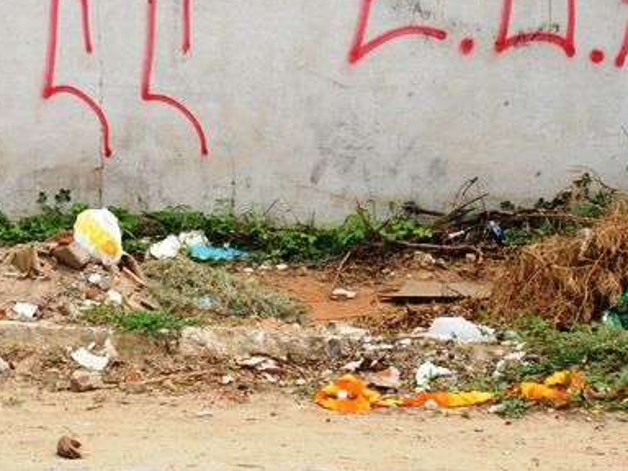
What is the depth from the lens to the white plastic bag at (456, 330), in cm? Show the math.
Opposite edges: (427, 330), (495, 337)
True size across the line of sight ≈ 28.6 cm
Size in pixels = sqrt((495 - 427)^2 + (337 - 330)^2) = 68 px
Focal length ≈ 1490 px
Depth = focal length * true size / size in pixels = 1490 * 28.6 / 68 = 626.7 cm
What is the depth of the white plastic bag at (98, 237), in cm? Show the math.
Opposite edges: (105, 208), (105, 266)
True size across the line of sight ≈ 28.7 cm
Size in pixels = 266 - 208 = 58 px
Depth = focal length * true size / size in pixels = 1490 * 28.7 / 58 = 737.3 cm
